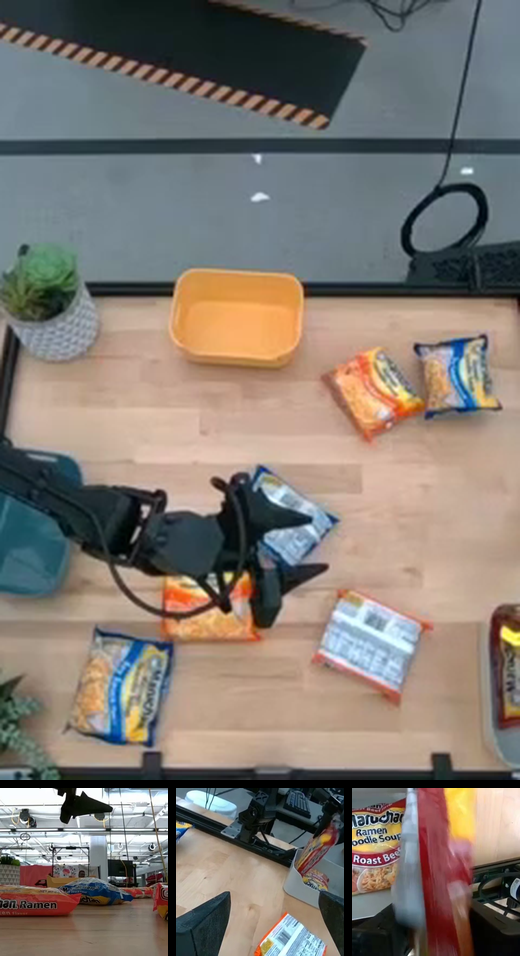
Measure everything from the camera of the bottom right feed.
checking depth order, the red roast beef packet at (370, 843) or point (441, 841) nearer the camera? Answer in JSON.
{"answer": "point (441, 841)"}

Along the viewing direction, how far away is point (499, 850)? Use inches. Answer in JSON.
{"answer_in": 11.3}

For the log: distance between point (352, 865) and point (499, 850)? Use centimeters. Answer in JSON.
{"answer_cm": 24.5}

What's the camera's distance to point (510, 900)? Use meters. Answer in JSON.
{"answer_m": 0.286}

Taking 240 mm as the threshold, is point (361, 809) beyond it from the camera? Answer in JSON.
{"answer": false}

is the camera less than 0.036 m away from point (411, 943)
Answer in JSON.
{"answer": false}

